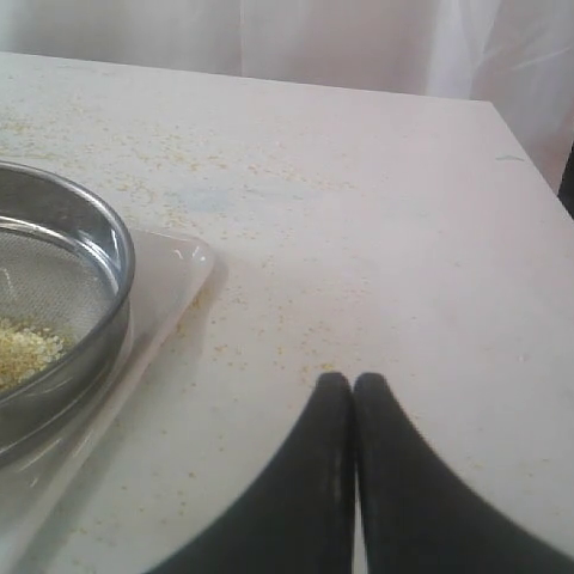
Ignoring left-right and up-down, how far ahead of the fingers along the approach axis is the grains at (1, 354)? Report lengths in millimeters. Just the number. 177
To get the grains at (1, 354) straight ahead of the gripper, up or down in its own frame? down
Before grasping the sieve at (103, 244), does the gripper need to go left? Yes
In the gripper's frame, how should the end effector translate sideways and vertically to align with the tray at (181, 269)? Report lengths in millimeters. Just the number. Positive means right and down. -104, 67
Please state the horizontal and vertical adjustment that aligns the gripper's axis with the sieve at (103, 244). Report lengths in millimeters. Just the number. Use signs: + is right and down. -146, 44
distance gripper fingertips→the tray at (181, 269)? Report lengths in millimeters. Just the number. 292
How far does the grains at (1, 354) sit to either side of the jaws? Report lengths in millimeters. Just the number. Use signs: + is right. -178
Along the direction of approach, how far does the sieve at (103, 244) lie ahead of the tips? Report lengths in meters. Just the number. 0.250
